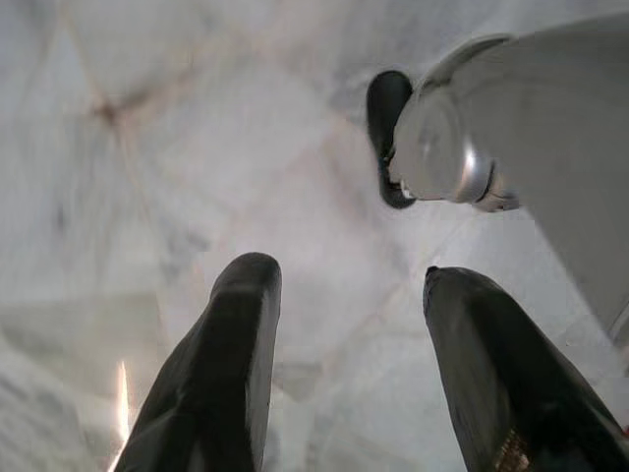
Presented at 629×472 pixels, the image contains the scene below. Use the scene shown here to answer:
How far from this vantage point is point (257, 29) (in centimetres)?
56.2

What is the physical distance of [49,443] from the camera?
2.930ft

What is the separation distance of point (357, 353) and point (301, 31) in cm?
53.2

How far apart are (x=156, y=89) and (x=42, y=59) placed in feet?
0.598

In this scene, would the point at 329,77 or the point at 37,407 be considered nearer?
the point at 329,77

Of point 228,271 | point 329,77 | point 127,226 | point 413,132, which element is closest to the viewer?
point 228,271

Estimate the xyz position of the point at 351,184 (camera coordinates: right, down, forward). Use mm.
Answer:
(52, -80, 620)

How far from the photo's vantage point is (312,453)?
819 millimetres

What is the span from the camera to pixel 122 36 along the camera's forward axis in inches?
22.95

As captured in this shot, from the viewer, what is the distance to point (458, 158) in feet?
0.716

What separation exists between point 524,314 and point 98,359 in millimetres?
911

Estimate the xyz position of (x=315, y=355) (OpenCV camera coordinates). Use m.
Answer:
(-0.003, 0.217, 0.729)

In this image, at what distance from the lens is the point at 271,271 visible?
0.312ft

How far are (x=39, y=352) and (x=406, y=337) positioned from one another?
0.745m

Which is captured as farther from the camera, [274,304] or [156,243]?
[156,243]

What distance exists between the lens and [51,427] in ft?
2.880

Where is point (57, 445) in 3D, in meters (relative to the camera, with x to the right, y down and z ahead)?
(-0.583, 0.469, 0.892)

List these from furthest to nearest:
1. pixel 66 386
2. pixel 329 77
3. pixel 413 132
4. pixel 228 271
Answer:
1. pixel 66 386
2. pixel 329 77
3. pixel 413 132
4. pixel 228 271

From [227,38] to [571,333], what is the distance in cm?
72.5

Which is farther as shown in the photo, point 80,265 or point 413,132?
point 80,265

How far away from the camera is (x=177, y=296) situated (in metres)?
0.719

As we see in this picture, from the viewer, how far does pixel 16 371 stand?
33.28 inches

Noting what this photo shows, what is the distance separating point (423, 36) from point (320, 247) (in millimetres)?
343
